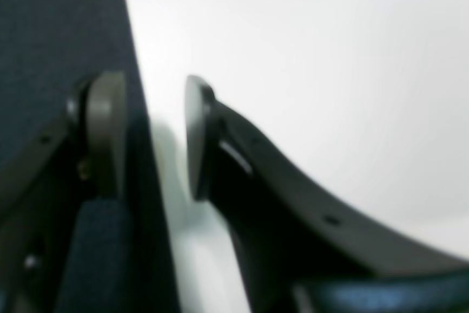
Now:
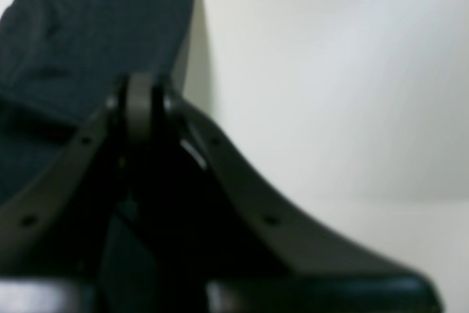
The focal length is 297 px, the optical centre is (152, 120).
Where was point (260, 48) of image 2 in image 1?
[195, 24]
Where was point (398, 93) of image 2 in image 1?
[373, 70]
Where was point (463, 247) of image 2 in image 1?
hidden
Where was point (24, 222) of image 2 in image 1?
on the gripper
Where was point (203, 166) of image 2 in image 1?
on the gripper
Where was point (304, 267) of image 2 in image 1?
on the gripper
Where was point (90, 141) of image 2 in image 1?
on the gripper
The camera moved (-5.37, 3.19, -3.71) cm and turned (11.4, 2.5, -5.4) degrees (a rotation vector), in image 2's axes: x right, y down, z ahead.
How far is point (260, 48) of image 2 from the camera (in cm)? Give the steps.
In image 1: (195, 24)
Lens distortion: small
With the camera's turn undone = (195, 24) rotated by (-11.4, -2.5, 5.4) degrees = (186, 90)
Shift in x = 186 - 260 = -74 px
Pixels from centre = 186 - 152 = 34 px
Depth = (focal length × move right - pixels from centre × move ahead) / shift = (297 × (-5.37) - 34 × (-3.71)) / (-74) = (-1594.89 - (-126.14)) / (-74) = -1468.75 / (-74) = 19.8 cm
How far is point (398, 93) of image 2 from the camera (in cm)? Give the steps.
In image 1: (373, 70)
Lens distortion: small
With the camera's turn undone = (373, 70) rotated by (-11.4, -2.5, 5.4) degrees = (353, 150)
Shift in y = 150 - 93 = 57 px
Pixels from centre = 150 - 120 = 30 px
Depth = (focal length × move down - pixels from centre × move ahead) / shift = (297 × 3.19 - 30 × (-3.71)) / 57 = (947.43 - (-111.3)) / 57 = 1058.73 / 57 = 18.6 cm
